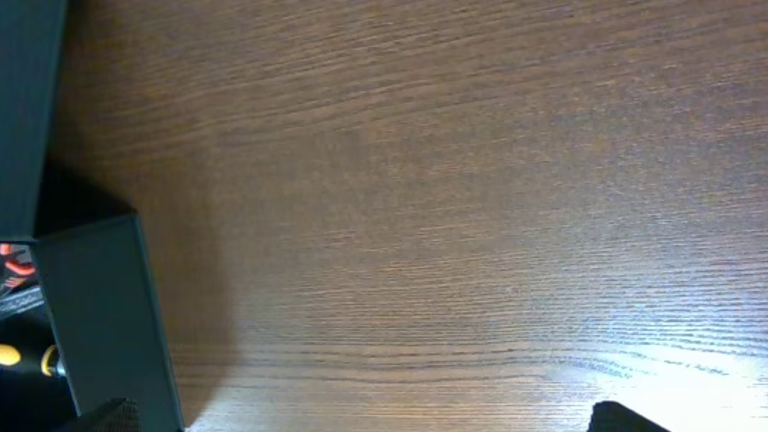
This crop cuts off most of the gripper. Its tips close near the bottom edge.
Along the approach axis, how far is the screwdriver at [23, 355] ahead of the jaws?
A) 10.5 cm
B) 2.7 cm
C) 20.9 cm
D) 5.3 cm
C) 20.9 cm
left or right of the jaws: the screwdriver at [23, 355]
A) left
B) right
A) left
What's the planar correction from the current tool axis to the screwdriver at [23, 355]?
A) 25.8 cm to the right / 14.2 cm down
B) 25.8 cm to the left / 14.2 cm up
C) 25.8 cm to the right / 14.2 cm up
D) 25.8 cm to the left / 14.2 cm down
D) 25.8 cm to the left / 14.2 cm down
